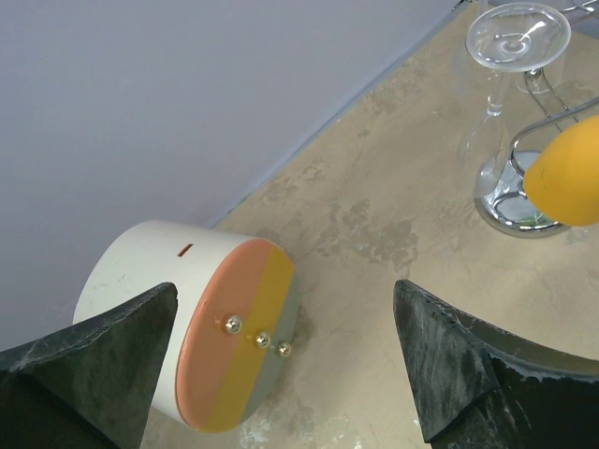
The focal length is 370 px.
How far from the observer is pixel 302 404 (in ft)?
1.726

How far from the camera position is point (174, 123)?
56.2 centimetres

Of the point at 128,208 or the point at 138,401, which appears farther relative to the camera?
the point at 128,208

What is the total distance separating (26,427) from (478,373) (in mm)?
91

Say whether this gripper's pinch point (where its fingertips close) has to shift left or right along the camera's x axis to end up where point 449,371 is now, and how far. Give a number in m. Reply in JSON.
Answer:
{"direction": "right", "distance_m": 0.046}

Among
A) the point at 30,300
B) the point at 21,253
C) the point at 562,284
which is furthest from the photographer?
the point at 30,300

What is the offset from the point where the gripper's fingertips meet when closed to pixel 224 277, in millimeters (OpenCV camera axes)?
(-75, 27, 230)

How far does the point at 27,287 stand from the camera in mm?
567

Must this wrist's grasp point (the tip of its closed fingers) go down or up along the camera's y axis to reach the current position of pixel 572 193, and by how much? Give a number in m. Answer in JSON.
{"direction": "up", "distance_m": 0.056}

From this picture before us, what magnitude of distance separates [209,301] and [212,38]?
1.261 feet

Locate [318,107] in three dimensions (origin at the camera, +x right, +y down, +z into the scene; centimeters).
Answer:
(2.9, -24.2, 73.1)

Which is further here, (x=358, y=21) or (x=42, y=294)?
(x=358, y=21)

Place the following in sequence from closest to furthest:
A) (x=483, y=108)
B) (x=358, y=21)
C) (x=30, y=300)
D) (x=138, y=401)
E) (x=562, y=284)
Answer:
(x=138, y=401), (x=483, y=108), (x=562, y=284), (x=30, y=300), (x=358, y=21)

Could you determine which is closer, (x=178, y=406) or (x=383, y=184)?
(x=178, y=406)

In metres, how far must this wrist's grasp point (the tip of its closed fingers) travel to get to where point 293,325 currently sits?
0.420

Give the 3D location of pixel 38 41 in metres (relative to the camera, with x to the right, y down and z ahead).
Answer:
(-0.299, -0.209, 0.405)

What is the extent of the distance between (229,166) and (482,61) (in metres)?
0.487

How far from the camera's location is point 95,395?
0.090 metres

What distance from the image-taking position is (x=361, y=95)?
0.758 m

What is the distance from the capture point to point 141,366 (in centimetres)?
11.5

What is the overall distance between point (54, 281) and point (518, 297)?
28.08 inches

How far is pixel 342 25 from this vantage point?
64.9 cm

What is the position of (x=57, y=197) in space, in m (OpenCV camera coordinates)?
(-0.354, -0.043, 0.517)

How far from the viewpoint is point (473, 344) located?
8.2 centimetres

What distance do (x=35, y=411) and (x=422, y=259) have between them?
1.808 feet

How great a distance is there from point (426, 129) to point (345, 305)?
0.358m

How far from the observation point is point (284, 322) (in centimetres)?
51.1
